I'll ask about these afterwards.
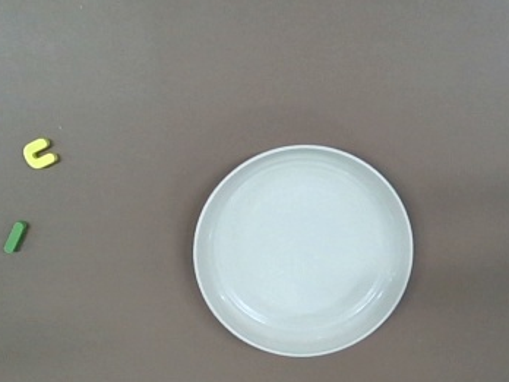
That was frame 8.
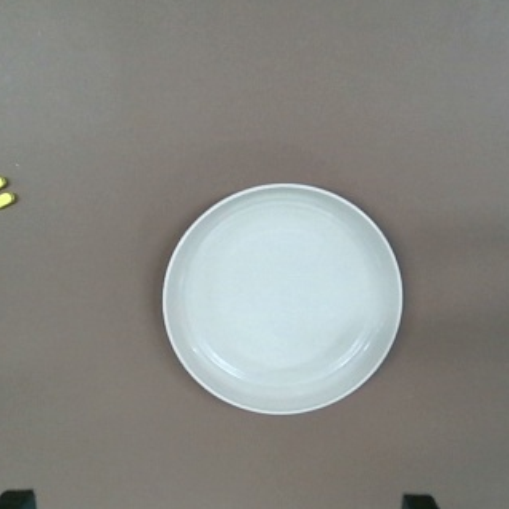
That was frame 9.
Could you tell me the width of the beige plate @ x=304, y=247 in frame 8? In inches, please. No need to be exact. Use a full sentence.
Measured across, the beige plate @ x=304, y=247 in frame 8 comes to 8 inches.
